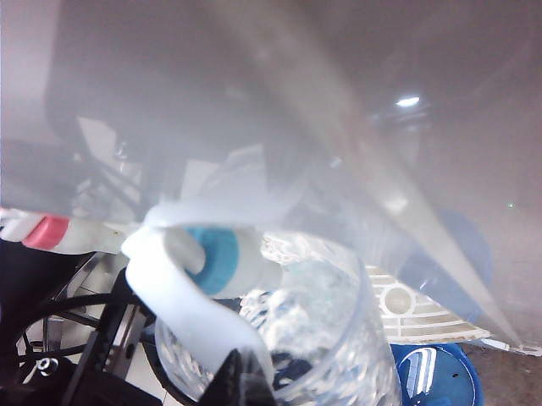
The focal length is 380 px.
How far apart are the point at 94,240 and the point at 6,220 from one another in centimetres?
4.0

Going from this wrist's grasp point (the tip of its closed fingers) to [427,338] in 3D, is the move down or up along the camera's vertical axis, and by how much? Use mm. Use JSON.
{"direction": "down", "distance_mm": 51}

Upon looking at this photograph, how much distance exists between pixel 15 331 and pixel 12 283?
0.122 meters

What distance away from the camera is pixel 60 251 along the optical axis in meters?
0.186

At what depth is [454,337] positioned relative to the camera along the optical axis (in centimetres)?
24.2

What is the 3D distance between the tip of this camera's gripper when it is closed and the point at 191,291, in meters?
0.020

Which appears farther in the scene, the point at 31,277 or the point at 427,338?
the point at 31,277

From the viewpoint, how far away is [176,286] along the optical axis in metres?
0.101

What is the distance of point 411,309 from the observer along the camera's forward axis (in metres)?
0.260

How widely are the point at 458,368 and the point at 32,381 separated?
24.70 inches

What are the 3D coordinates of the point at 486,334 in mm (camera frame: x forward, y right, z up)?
(236, 128, -81)

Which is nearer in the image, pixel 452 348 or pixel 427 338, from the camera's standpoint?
pixel 427 338

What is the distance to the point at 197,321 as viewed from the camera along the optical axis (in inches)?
3.93

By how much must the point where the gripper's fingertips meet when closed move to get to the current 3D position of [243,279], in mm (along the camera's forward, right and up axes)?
(34, -2, 11)

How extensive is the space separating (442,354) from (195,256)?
0.636m

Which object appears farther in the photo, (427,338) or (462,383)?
(462,383)

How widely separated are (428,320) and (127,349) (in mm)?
185

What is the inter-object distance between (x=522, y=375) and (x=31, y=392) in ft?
2.331

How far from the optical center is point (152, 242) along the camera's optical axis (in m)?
0.103

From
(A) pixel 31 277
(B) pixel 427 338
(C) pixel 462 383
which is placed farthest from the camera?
(A) pixel 31 277

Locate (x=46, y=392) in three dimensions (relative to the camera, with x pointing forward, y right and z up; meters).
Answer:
(0.143, -0.086, -0.071)

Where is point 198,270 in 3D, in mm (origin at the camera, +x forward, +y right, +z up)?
(115, -23, -20)

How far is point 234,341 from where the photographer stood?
0.098 meters

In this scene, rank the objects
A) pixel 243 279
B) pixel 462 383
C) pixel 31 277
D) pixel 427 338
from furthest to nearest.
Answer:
pixel 31 277, pixel 462 383, pixel 427 338, pixel 243 279

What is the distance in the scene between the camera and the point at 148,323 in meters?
0.176

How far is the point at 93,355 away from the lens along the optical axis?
0.504 ft

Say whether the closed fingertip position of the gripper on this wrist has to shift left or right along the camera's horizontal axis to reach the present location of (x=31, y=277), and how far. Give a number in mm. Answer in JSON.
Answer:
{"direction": "left", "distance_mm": 544}
